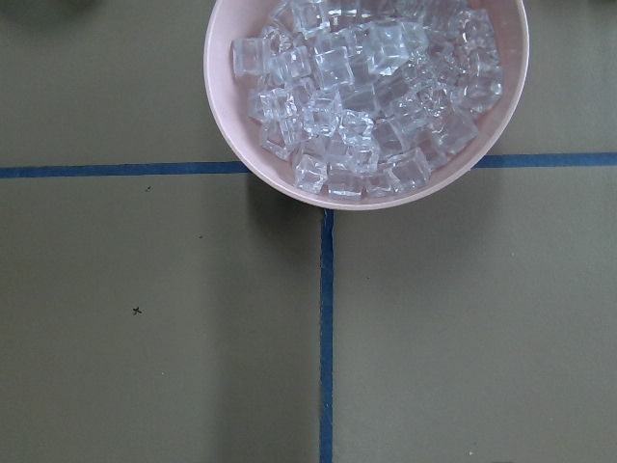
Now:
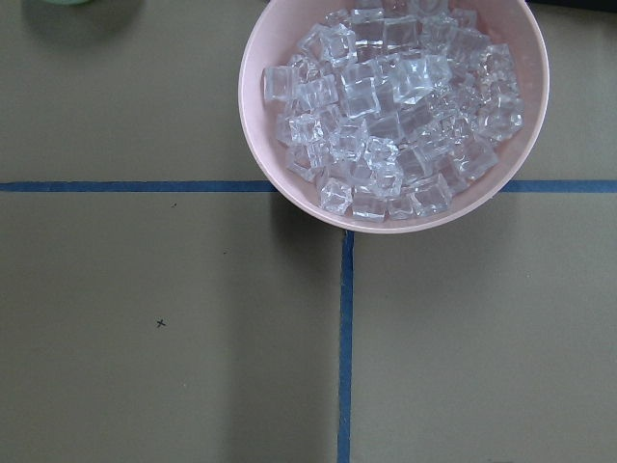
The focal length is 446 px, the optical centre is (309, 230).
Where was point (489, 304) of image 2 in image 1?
[473, 283]
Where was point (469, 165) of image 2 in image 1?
[448, 138]
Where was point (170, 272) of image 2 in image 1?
[145, 258]
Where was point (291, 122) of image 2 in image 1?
[263, 96]
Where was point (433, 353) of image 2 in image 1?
[416, 335]
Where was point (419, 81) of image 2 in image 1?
[395, 50]
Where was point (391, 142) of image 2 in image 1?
[367, 115]
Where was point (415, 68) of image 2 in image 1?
[389, 37]
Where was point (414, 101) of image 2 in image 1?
[390, 72]
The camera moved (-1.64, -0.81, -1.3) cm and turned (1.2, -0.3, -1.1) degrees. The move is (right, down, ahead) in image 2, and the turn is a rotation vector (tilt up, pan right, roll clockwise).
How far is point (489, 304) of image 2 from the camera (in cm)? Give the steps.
Same point in image 1: (473, 283)
Lens distortion: small
Without the rotation = (473, 283) rotated by (-1.2, 0.3, 1.1) degrees = (475, 296)
Disparity in x = 475 − 489 = -14 px
Pixels from centre = 475 − 309 = 166 px
Depth = (focal length × move right − pixels from centre × move ahead) / disparity = (446 × (-1.64) − 166 × (-1.3)) / (-14) = (-731.44 − (-215.8)) / (-14) = -515.64 / (-14) = 36.8 cm
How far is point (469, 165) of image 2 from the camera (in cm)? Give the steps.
Same point in image 1: (448, 138)
Lens distortion: small
Without the rotation = (448, 138) rotated by (-1.2, 0.3, 1.1) degrees = (452, 150)
Disparity in x = 452 − 469 = -17 px
Pixels from centre = 452 − 309 = 143 px
Depth = (focal length × move right − pixels from centre × move ahead) / disparity = (446 × (-1.64) − 143 × (-1.3)) / (-17) = (-731.44 − (-185.9)) / (-17) = -545.54 / (-17) = 32.1 cm
